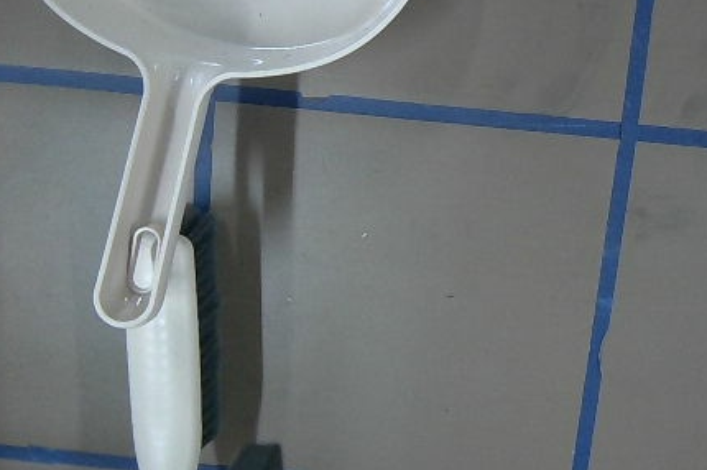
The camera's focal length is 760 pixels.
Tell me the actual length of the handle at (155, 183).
It's about 13.0 cm long.
